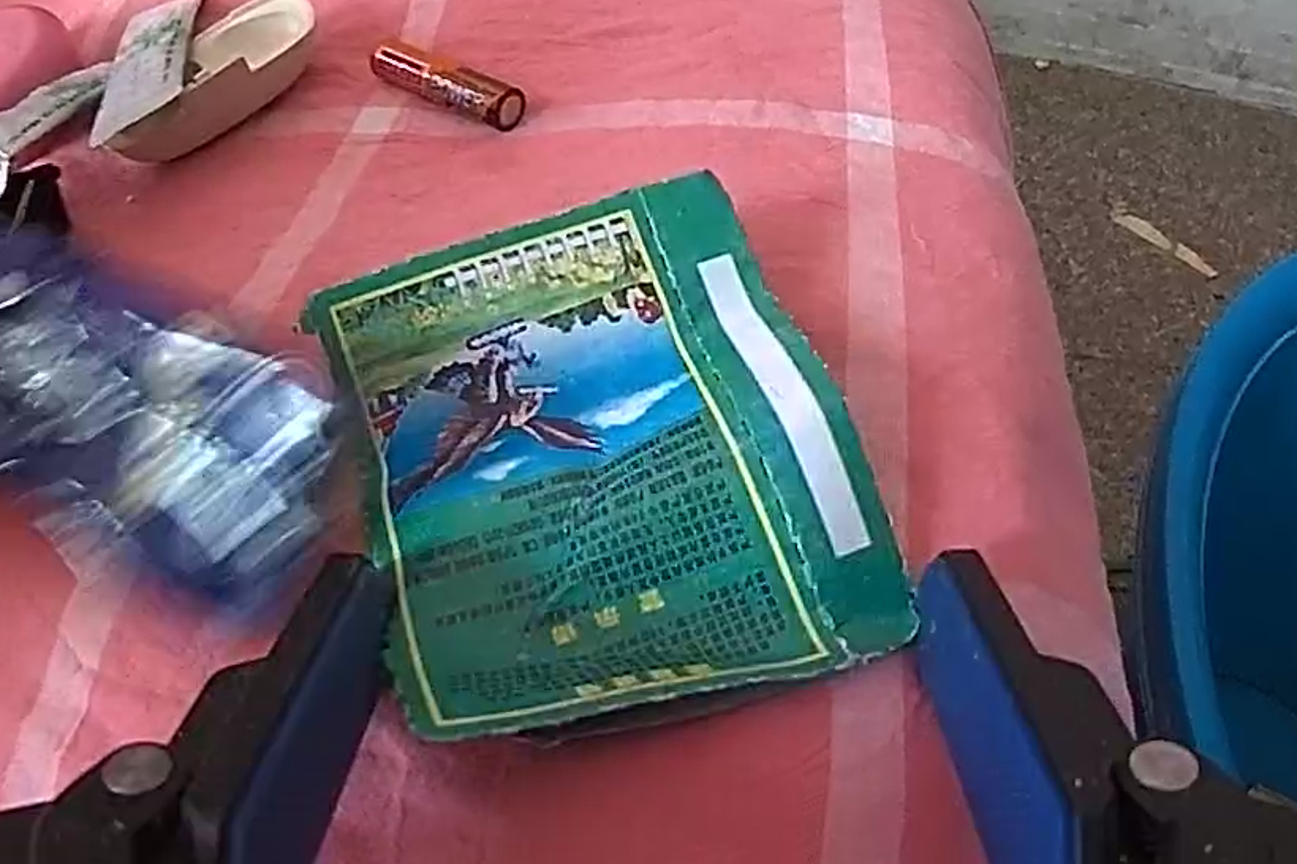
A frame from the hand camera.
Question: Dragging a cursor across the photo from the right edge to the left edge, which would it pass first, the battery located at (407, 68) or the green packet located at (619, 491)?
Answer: the green packet

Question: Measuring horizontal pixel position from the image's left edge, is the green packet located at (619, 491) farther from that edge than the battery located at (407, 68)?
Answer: yes

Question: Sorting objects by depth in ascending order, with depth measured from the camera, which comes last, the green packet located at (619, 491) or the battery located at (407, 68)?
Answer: the battery

